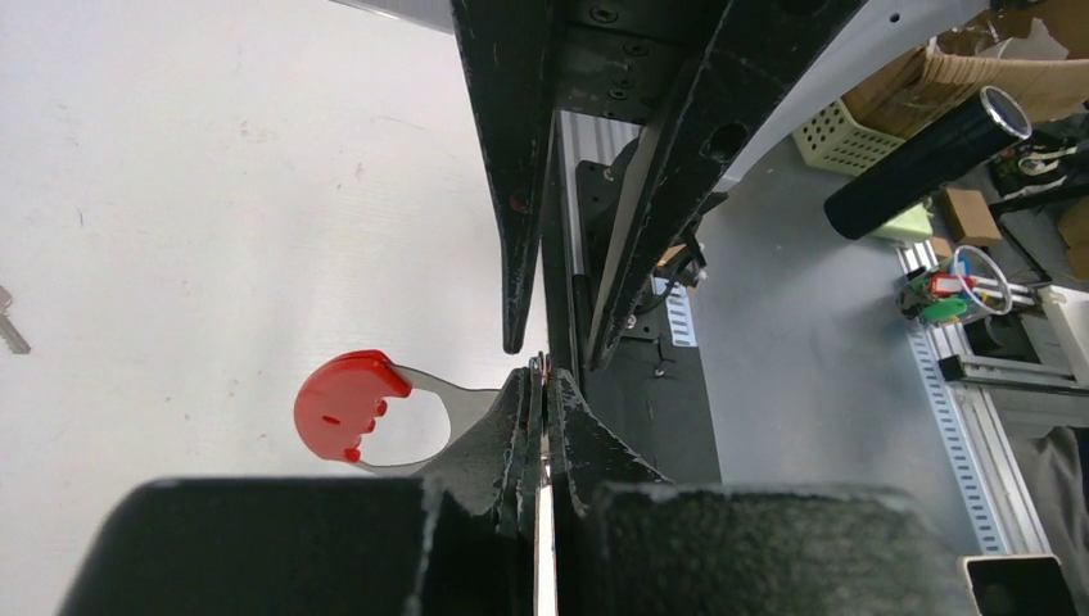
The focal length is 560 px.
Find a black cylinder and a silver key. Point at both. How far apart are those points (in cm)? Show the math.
Black cylinder: pixel (923, 162), depth ~ 63.3 cm
Silver key: pixel (10, 330), depth ~ 33.9 cm
Offset across the image ~ 78.2 cm
Depth offset = 63.3 - 33.9 = 29.4 cm
Distance = sqrt(offset across the image**2 + depth offset**2) = sqrt(78.2**2 + 29.4**2) = 83.5 cm
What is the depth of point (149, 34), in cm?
45.5
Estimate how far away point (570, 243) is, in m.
0.545
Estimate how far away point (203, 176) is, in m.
0.425
